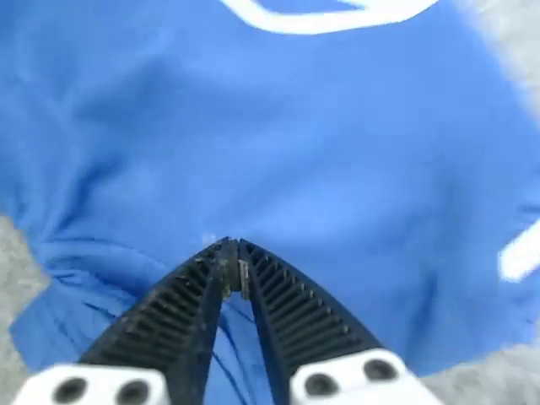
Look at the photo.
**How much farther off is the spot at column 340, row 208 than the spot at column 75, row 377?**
Approximately 2.8 inches

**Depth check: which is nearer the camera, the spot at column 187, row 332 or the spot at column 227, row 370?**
The spot at column 187, row 332

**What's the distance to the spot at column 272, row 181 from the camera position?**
Approximately 5.6 inches

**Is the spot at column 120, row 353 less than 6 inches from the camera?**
Yes

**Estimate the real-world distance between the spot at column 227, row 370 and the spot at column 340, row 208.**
Approximately 3.1 inches

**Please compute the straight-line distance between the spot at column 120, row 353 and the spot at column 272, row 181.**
Approximately 3.1 inches

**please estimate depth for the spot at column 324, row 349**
Approximately 3.4 inches

